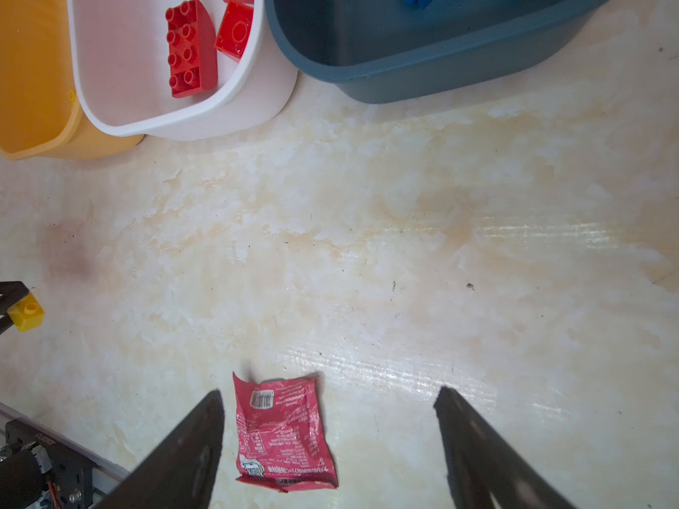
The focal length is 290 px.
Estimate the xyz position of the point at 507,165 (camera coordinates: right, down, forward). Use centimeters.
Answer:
(9.4, -4.7, 16.2)

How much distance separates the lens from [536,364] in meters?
0.165

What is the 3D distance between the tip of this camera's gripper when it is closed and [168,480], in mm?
47

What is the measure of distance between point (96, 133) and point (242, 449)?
271 millimetres

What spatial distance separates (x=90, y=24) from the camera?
19.9cm

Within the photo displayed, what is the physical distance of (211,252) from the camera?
0.820 feet

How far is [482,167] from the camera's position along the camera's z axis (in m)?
0.167

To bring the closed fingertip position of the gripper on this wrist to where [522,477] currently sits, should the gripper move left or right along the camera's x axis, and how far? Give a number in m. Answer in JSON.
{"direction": "right", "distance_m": 0.043}

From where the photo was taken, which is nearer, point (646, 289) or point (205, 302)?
point (646, 289)

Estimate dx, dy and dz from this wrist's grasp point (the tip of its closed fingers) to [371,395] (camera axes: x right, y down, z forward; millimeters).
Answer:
(26, 45, 107)

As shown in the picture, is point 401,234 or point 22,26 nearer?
point 401,234

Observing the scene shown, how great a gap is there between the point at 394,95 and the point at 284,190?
101 mm

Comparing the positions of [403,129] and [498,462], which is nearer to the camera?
[498,462]

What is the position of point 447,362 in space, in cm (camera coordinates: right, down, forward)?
(6.7, 6.3, 18.3)

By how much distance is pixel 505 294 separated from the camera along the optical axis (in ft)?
0.552

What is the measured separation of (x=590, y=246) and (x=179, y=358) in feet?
1.070

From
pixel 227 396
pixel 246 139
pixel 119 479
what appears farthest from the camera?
pixel 119 479

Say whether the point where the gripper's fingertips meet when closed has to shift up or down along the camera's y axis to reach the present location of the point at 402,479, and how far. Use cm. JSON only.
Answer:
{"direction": "down", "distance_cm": 9.5}

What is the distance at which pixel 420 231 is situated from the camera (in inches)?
7.20

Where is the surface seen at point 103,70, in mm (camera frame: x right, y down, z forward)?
(-180, -132, 206)

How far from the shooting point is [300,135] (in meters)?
0.209

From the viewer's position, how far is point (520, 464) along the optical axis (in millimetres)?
67

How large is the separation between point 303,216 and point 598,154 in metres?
0.173

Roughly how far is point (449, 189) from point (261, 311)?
6.49 inches

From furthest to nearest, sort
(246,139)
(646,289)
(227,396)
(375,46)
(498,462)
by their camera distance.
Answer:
1. (227,396)
2. (246,139)
3. (375,46)
4. (646,289)
5. (498,462)

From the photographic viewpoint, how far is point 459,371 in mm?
181

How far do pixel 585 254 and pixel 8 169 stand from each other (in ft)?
2.113
